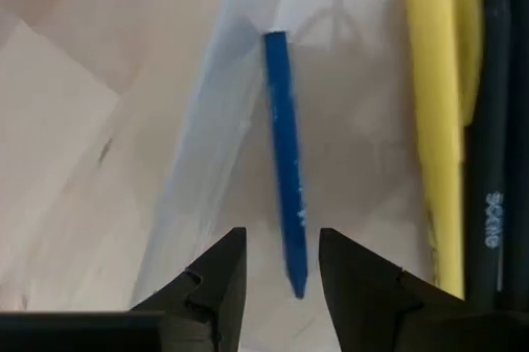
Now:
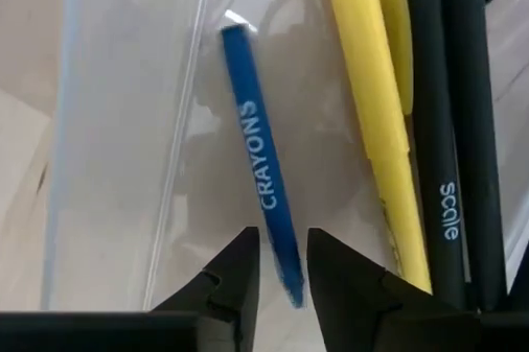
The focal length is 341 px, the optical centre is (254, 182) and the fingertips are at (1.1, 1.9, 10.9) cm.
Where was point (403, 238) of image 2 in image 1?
[444, 241]
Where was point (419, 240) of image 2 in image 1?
[458, 245]
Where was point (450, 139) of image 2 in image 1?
[502, 153]
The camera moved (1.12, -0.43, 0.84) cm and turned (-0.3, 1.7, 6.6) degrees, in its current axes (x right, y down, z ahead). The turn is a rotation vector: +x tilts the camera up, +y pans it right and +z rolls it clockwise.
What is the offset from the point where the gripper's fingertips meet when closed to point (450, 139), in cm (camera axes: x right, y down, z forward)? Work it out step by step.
In image 1: (502, 153)
Lens distortion: too large to triangulate
Depth by eye ≈ 9.2 cm
Right of the camera = (x - centre x) · depth / focal length = (450 - 254) · 9.2 / 341 = 5.3 cm
Down from the camera = (y - centre y) · depth / focal length = (139 - 182) · 9.2 / 341 = -1.2 cm
From the fingertips = (right, down, depth) - fingertips = (5.3, -1.2, 9.2) - (1.1, 1.9, 10.9) = (4.2, -3.1, -1.7) cm
Would closing now pinch that exact spot? no
